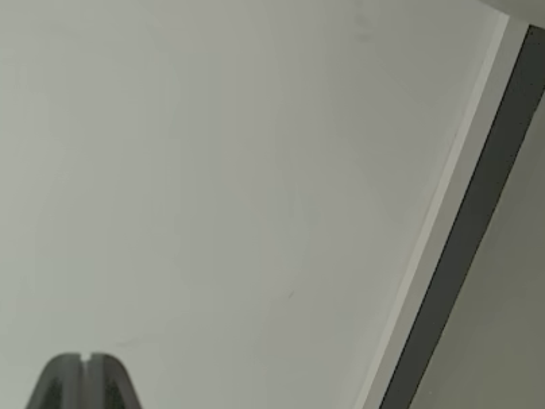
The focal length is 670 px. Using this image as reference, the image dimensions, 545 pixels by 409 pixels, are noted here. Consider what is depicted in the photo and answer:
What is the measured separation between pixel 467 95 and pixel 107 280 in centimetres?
39.6

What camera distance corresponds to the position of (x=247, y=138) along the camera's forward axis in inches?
26.72

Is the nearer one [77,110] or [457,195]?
[77,110]

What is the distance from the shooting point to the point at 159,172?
663mm

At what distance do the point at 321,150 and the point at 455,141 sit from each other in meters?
0.136

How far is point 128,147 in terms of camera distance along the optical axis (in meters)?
0.647

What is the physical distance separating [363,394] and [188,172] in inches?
14.33

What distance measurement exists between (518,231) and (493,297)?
0.074 metres

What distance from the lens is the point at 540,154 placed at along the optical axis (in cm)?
74.8

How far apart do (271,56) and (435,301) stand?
330 millimetres

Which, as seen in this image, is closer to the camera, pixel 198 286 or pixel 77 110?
pixel 77 110

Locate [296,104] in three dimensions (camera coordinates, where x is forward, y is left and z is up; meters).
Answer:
(0.683, -0.017, 0.093)

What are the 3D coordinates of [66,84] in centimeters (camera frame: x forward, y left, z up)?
(61.0, 18.7, 11.3)

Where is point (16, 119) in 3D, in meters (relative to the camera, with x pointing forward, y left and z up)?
(0.606, 0.236, 0.084)

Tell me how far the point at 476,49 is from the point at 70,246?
42.9cm

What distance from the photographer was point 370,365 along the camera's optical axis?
818 mm

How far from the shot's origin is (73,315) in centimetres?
68.6

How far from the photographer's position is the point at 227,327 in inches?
29.36

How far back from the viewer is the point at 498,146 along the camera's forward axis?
2.446 feet

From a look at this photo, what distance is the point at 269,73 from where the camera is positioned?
2.182 ft
